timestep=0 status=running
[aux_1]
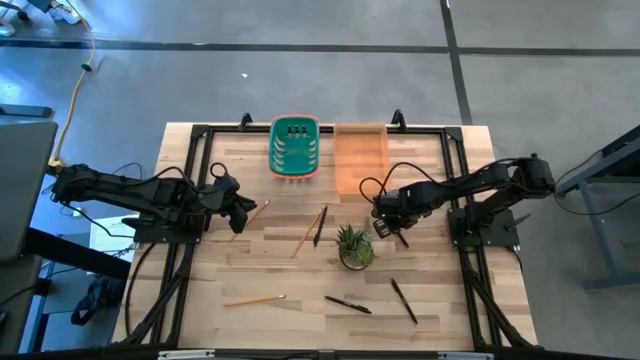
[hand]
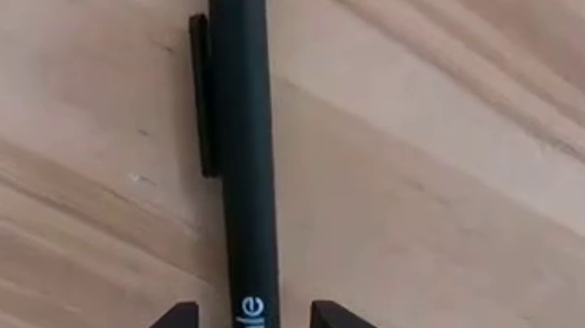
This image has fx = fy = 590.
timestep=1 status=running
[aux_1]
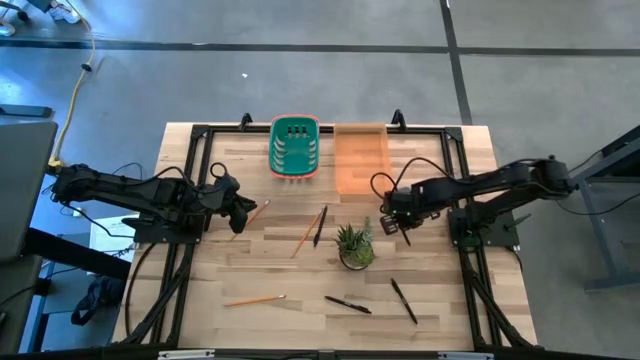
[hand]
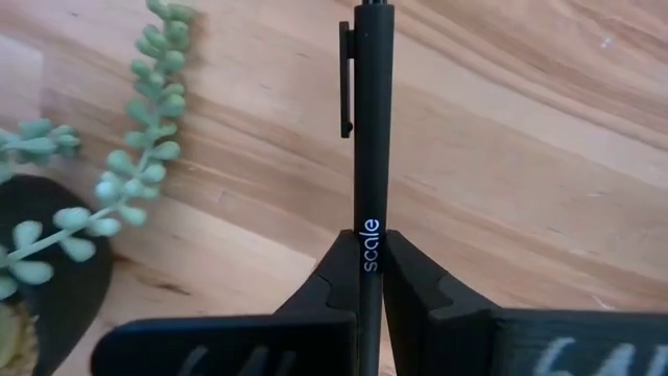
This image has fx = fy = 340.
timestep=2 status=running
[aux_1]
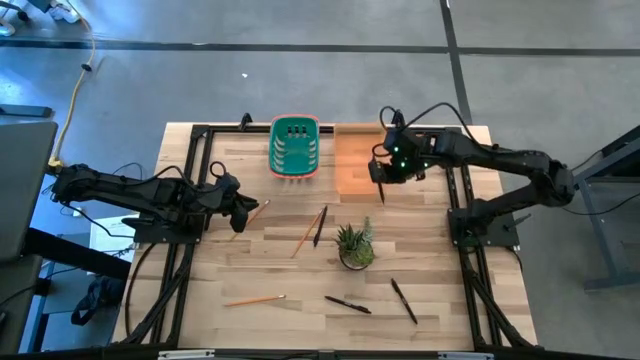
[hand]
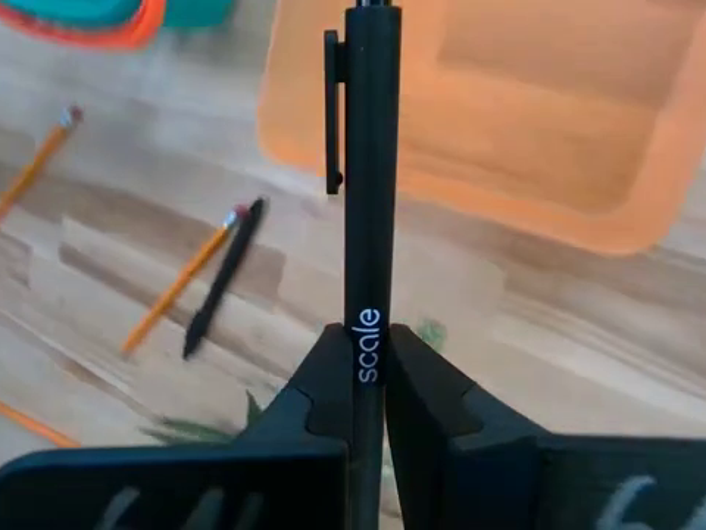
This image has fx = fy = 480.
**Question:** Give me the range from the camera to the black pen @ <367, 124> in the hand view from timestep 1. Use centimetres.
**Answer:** About 8.6 cm

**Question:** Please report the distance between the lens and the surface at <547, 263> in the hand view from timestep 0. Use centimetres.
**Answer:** About 13.3 cm

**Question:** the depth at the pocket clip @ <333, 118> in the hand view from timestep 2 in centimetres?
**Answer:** About 9.2 cm

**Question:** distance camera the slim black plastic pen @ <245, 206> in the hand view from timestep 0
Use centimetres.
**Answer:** About 11.1 cm

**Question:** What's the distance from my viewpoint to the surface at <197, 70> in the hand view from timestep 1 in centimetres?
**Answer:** About 13.9 cm

